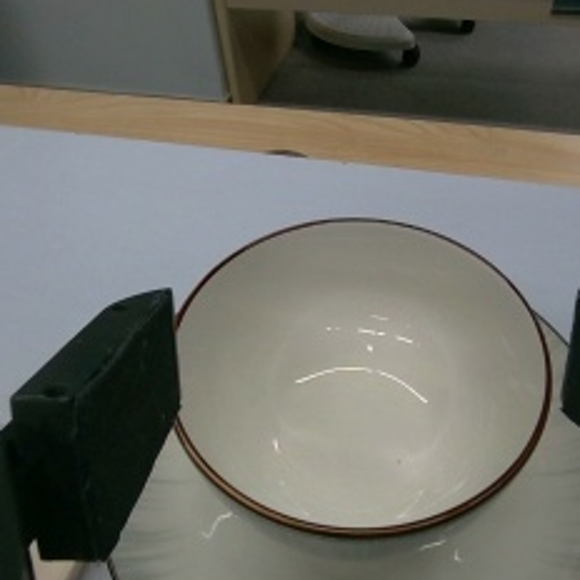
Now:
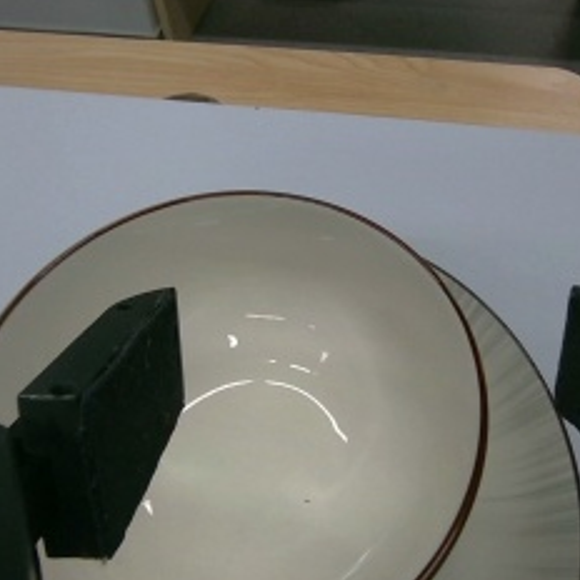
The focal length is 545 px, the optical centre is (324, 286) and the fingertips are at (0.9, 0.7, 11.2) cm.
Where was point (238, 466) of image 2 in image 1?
[342, 432]
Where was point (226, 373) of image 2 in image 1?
[330, 361]
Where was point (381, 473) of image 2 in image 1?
[461, 441]
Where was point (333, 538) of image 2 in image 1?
[419, 489]
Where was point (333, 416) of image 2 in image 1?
[422, 397]
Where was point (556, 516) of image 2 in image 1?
out of view
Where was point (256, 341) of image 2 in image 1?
[356, 337]
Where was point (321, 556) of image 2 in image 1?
[410, 503]
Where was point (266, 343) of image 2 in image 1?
[365, 339]
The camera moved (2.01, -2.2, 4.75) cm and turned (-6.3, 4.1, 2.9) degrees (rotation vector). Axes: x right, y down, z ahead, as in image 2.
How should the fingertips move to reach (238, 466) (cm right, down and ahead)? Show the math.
In image 1: (342, 432)
Lens distortion: small
Corrected for the turn = (342, 432) rotated by (6.3, -4.1, -2.9) degrees = (309, 369)
Parallax in y = 369 - 466 = -97 px
Pixels from centre = 369 - 286 = 83 px
Depth = (focal length · move down - pixels from centre · move ahead) / parallax = (545 · (-2.2) - 83 · 4.75) / (-97) = (-1199 - 394.25) / (-97) = -1593.25 / (-97) = 16.4 cm
Right of the camera = (x - centre x) · depth / focal length = (238 - 324) · 16.4 / 545 = -2.6 cm
Down from the camera = (y - centre y) · depth / focal length = (466 - 286) · 16.4 / 545 = 5.4 cm
From the fingertips = (right, down, depth) - fingertips = (-2.6, 5.4, 16.4) - (0.9, 0.7, 11.2) = (-3.5, 4.7, 5.2) cm
Between the fingers? no
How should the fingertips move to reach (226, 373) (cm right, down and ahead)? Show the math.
In image 1: (330, 361)
Lens distortion: small
Corrected for the turn = (330, 361) rotated by (6.3, -4.1, -2.9) degrees = (293, 301)
Parallax in y = 301 - 373 = -72 px
Pixels from centre = 301 - 286 = 15 px
Depth = (focal length · move down - pixels from centre · move ahead) / parallax = (545 · (-2.2) - 15 · 4.75) / (-72) = (-1199 - 71.25) / (-72) = -1270.25 / (-72) = 17.6 cm
Right of the camera = (x - centre x) · depth / focal length = (226 - 324) · 17.6 / 545 = -3.2 cm
Down from the camera = (y - centre y) · depth / focal length = (373 - 286) · 17.6 / 545 = 2.8 cm
From the fingertips = (right, down, depth) - fingertips = (-3.2, 2.8, 17.6) - (0.9, 0.7, 11.2) = (-4.1, 2.1, 6.4) cm
Between the fingers? no
